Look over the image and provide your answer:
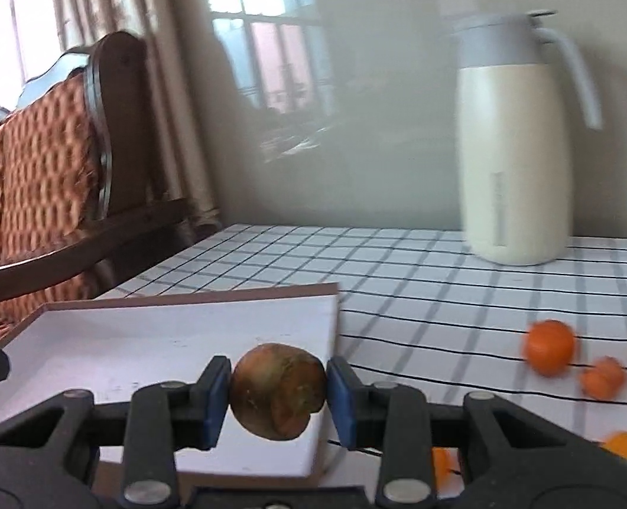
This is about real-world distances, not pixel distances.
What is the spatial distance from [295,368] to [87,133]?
28.15 inches

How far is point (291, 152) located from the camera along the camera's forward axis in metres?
0.710

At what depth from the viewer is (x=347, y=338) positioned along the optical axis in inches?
14.87

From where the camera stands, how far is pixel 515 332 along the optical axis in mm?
340

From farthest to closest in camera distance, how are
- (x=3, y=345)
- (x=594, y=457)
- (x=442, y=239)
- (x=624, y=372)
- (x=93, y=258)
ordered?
(x=93, y=258) > (x=442, y=239) > (x=3, y=345) > (x=624, y=372) > (x=594, y=457)

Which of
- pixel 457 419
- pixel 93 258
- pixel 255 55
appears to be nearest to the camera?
pixel 457 419

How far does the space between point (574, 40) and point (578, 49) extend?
0.012 metres

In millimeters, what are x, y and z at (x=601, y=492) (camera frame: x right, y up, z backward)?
(45, -36, -50)

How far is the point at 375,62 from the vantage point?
0.585 meters

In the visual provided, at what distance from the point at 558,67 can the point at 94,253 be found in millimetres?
694

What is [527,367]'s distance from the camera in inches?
11.54

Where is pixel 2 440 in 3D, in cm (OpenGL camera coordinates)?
(-5.8, -3.5, -6.3)

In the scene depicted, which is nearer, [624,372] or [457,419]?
[457,419]

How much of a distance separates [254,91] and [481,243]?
1.485 ft

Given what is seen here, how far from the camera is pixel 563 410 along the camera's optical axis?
9.56 inches

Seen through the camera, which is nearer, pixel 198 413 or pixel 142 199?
pixel 198 413

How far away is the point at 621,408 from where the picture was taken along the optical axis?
0.226 m

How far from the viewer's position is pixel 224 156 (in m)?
0.783

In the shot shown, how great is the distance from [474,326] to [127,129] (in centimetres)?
64.0

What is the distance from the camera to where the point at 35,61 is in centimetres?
117.0

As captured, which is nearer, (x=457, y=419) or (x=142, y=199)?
(x=457, y=419)

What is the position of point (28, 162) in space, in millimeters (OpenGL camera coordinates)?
(-617, 207, -804)

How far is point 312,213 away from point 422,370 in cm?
44.9
